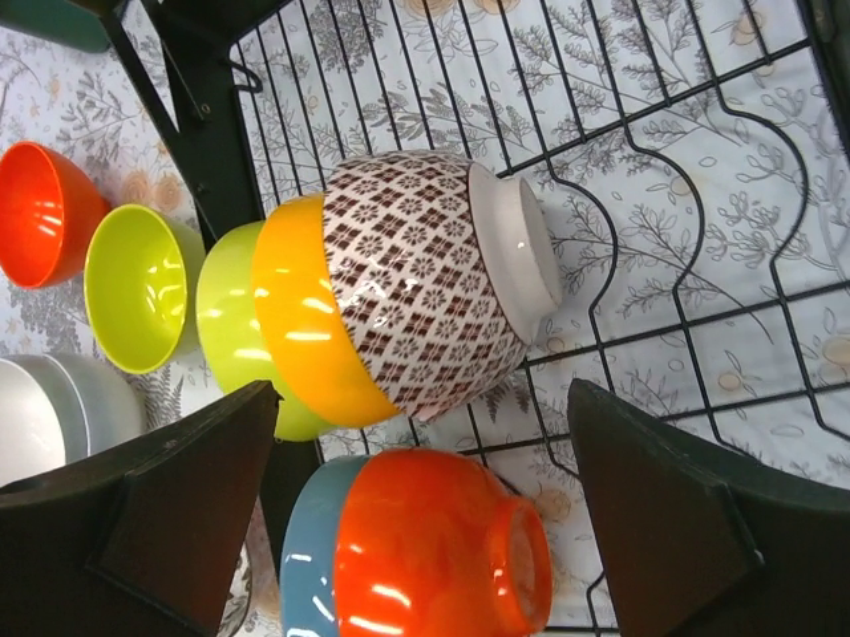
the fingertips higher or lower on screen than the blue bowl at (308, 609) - higher
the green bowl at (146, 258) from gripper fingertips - 32.2 centimeters
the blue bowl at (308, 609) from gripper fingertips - 10.9 centimeters
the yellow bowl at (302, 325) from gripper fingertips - 6.6 centimeters
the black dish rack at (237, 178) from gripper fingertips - 21.5 centimeters
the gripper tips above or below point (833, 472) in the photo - above
